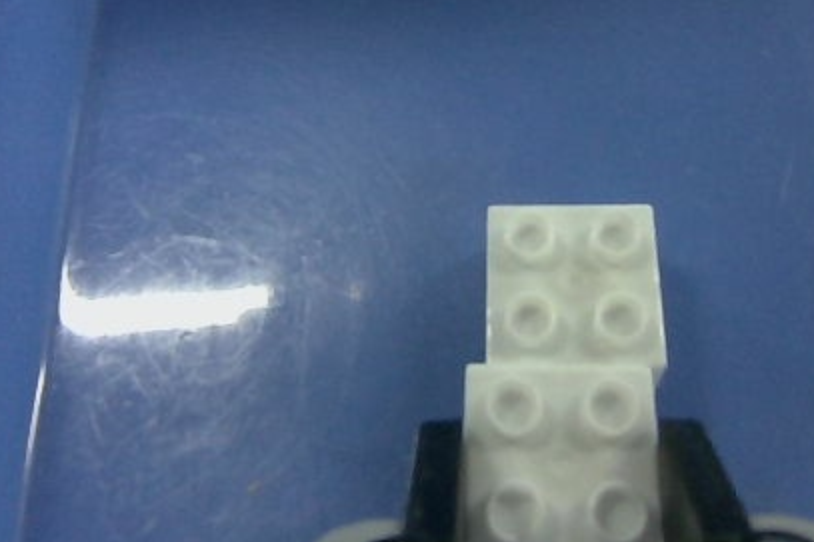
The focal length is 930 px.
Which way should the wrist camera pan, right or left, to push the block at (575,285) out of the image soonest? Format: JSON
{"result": "left"}
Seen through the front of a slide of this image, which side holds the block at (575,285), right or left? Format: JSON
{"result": "right"}
